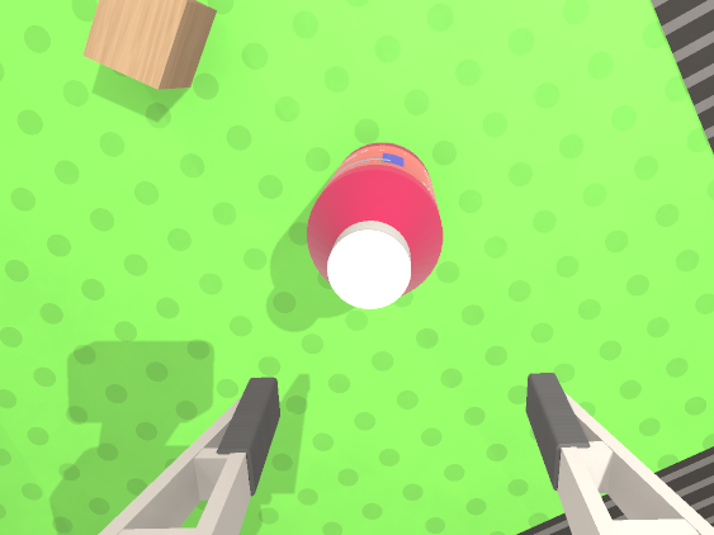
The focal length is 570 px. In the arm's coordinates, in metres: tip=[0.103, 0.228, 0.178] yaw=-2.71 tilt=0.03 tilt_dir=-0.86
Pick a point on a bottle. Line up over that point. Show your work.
Bottle: at (376, 226)
Going straight down, the gripper lands at: (403, 259)
Gap right in the image ≈ -0.010 m
Gap up in the image ≈ 0.010 m
Image right, in the arm's axes = (cos(yaw), sin(yaw)) = (cos(-2.71), sin(-2.71)) = (-0.908, -0.418)
Image up, in the arm's axes = (-sin(yaw), cos(yaw)) = (0.418, -0.908)
Move = gap right × image right + gap up × image up = -0.010 × (-0.908, -0.418) + 0.010 × (0.418, -0.908) = (0.013, -0.005) m
Target = tip + move = (0.103, 0.228) + (0.013, -0.005) = (0.116, 0.223) m
Distance to move = √(0.013² + (-0.005)²) = 0.014 m
Lined up before the move (within 0.02 m)? 0.014 < 0.02, so yes
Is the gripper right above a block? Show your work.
Block: at (149, 31)
Going straight down, the gripper lands at: (403, 259)
Gap right in the image ≈ -0.119 m
Gap up in the image ≈ 0.083 m
Image right, in the arm's axes = (cos(yaw), sin(yaw)) = (cos(-2.71), sin(-2.71)) = (-0.908, -0.418)
Image up, in the arm's axes = (-sin(yaw), cos(yaw)) = (0.418, -0.908)
Move = gap right × image right + gap up × image up = -0.119 × (-0.908, -0.418) + 0.083 × (0.418, -0.908) = (0.143, -0.026) m
Target = tip + move = (0.103, 0.228) + (0.143, -0.026) = (0.246, 0.202) m
Distance to move = √(0.143² + (-0.026)²) = 0.145 m
Lined up (within 0.02 m)? 0.145 ≥ 0.02, so no
